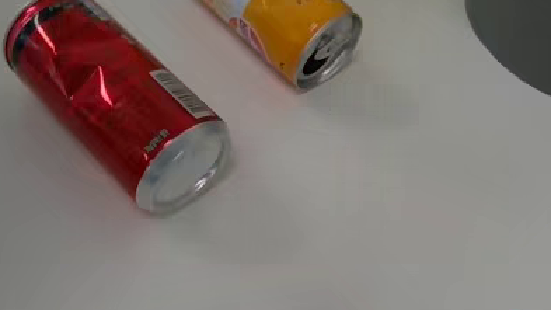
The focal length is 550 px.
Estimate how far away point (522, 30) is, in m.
0.359
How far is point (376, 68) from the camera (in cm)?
35.0
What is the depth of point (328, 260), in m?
0.265
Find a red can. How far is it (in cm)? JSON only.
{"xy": [163, 143], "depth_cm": 22.0}
